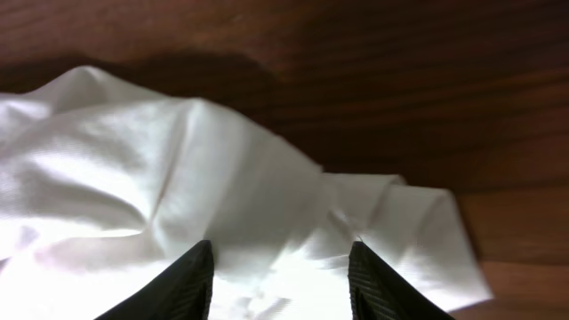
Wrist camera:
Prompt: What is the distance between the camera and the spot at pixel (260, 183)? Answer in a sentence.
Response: The picture puts the spot at pixel (260, 183) at a depth of 10.3 centimetres.

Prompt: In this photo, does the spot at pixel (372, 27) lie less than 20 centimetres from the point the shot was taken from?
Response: Yes.

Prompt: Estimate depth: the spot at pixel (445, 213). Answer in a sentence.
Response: From where the picture was taken, the spot at pixel (445, 213) is about 10.2 centimetres away.

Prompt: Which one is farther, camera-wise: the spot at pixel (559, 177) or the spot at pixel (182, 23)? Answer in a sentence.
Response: Between the spot at pixel (559, 177) and the spot at pixel (182, 23), the object deeper in the scene is the spot at pixel (182, 23).

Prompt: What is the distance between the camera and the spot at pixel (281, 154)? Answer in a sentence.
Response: The estimated depth of the spot at pixel (281, 154) from the camera is 10.5 centimetres.

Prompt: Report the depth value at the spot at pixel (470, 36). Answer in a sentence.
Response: The range from the camera to the spot at pixel (470, 36) is 10.1 centimetres.

